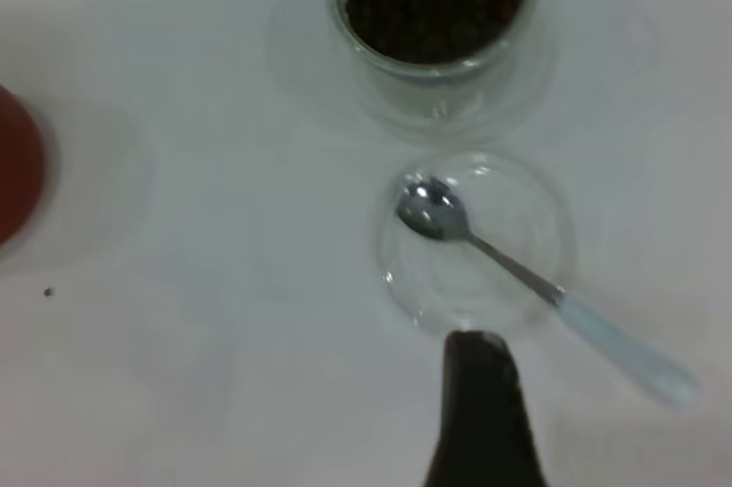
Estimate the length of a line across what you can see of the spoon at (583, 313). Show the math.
True size ~ 14.8 cm
Opposite edges: (403, 189), (698, 393)
Size in the image = sqrt((698 - 403)**2 + (393 - 189)**2) = 359 px
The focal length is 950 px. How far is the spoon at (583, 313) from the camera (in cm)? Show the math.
Distance = focal length * true size / size in the image = 950 * 14.8 / 359 = 39.2 cm
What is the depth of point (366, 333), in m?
0.42
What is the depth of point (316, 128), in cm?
45.8
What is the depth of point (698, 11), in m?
0.44
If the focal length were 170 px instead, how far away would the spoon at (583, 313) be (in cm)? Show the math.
Distance = focal length * true size / size in the image = 170 * 14.8 / 359 = 7.0 cm
